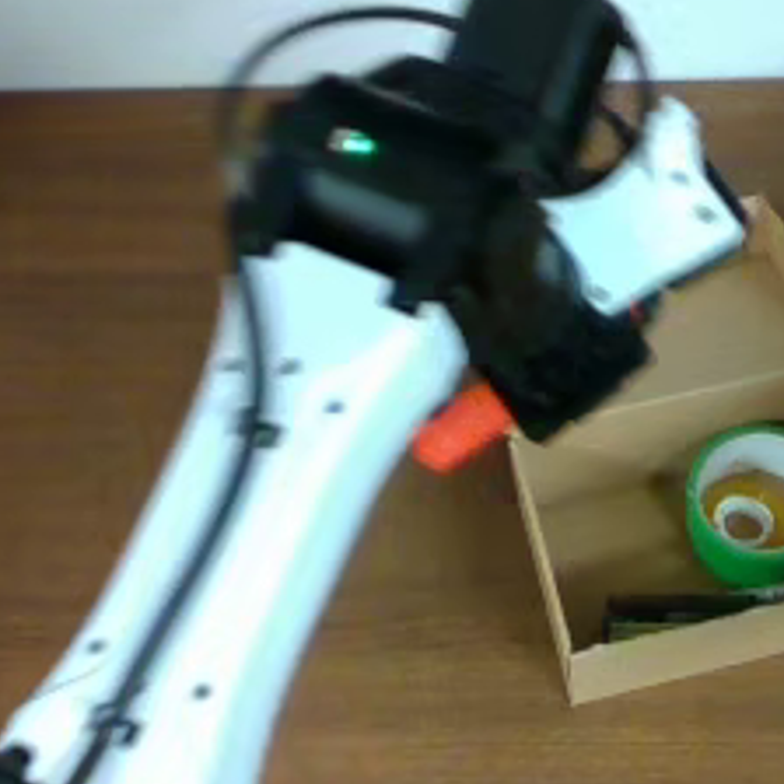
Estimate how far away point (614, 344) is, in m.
0.65
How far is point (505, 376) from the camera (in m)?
0.66
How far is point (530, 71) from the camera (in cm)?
53.5
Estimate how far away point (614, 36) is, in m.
0.57
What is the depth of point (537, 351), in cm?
64.0
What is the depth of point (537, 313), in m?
0.60
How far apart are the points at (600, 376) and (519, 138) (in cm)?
13.5
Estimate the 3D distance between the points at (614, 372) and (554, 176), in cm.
8.8
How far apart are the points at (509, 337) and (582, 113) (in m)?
0.09
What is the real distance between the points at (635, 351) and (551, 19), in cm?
15.1
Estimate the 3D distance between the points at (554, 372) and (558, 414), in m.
0.02
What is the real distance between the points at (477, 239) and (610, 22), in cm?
12.8
